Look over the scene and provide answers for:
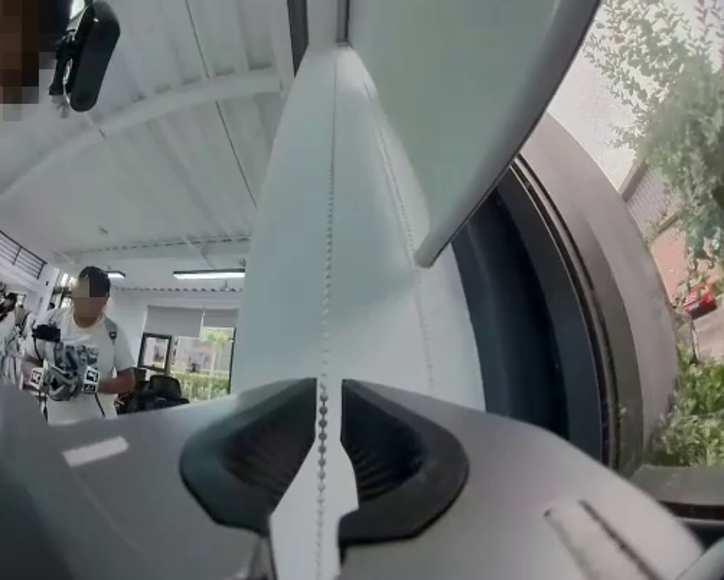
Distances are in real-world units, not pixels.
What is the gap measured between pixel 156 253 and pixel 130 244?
23.70 inches

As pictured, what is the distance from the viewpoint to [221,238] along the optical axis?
2.52 meters

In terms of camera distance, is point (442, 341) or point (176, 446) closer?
point (176, 446)

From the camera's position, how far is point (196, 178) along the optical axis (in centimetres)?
155.6

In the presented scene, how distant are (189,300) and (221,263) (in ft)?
4.76

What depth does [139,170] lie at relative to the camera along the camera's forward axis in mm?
1262

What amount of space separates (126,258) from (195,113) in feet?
9.37

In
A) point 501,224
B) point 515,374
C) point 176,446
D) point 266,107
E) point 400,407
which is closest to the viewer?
point 176,446

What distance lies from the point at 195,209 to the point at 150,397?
200.1 cm

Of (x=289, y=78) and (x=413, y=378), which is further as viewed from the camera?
(x=289, y=78)

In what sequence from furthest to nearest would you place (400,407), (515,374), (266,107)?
(266,107) → (515,374) → (400,407)

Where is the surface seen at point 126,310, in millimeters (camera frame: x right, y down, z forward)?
(-4740, 522, 2908)

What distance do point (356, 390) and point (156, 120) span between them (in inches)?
87.23

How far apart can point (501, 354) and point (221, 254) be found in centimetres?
316.5

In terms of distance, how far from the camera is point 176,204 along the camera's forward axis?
1781 mm

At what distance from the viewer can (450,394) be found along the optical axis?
0.612 feet

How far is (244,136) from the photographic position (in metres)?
1.31

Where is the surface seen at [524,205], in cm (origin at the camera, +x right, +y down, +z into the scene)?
(16.0, -7.8, 18.3)

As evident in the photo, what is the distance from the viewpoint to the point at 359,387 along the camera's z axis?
3.78 inches

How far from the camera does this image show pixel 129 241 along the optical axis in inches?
84.95

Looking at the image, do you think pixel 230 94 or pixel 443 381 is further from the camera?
pixel 230 94

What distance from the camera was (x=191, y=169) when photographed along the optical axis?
1454 mm

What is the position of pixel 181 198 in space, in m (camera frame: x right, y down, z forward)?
(-1.916, -0.981, 1.726)
